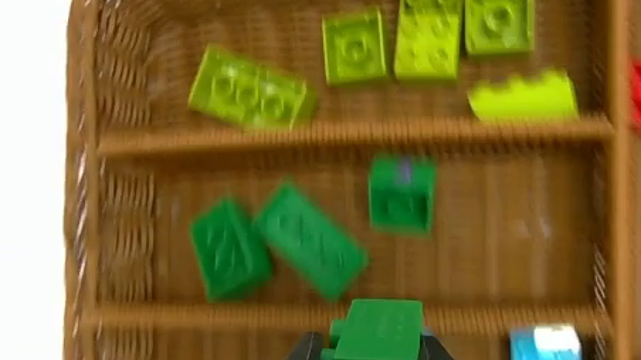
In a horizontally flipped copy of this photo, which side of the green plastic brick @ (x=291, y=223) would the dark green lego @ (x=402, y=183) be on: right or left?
left

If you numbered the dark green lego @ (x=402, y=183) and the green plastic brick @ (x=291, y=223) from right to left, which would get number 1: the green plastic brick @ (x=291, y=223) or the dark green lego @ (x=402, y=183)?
the dark green lego

